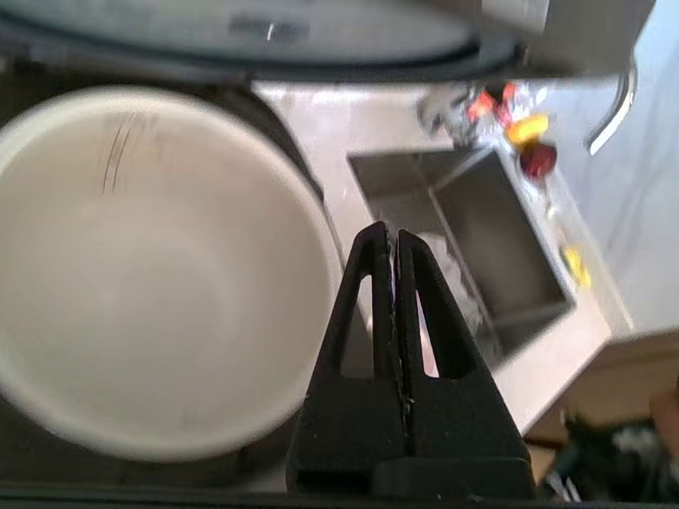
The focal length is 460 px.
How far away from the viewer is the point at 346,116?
0.753 m

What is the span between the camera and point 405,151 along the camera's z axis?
2.682ft

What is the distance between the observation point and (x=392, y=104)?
0.842 metres

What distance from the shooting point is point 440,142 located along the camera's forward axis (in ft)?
2.867

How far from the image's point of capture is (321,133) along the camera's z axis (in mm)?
694

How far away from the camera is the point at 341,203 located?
2.146 feet

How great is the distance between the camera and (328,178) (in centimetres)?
66.1

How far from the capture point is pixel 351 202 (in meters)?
0.667

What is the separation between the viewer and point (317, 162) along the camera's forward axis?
2.168ft
